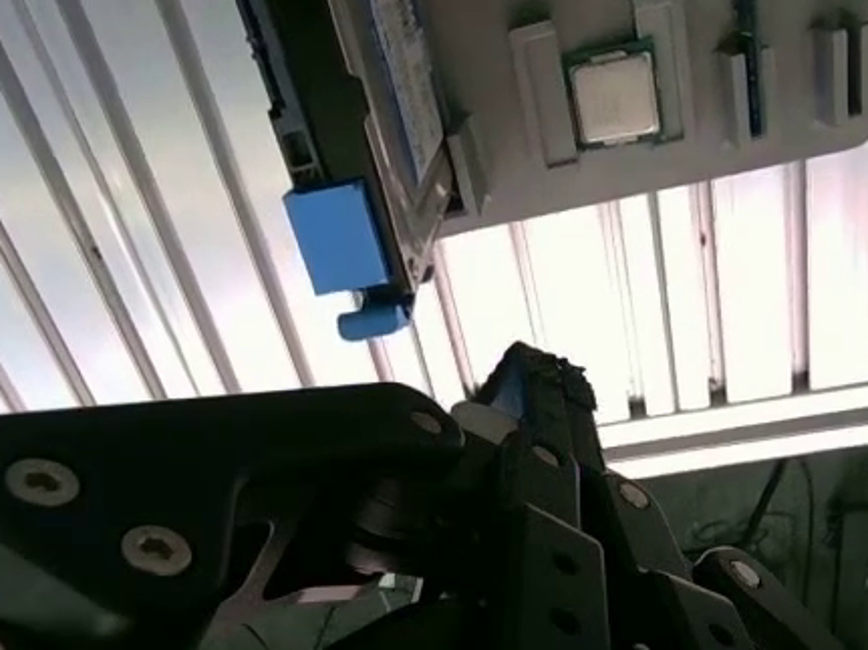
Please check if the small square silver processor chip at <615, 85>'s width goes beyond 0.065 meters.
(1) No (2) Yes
(1)
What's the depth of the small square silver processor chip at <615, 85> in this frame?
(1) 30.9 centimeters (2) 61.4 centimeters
(1)
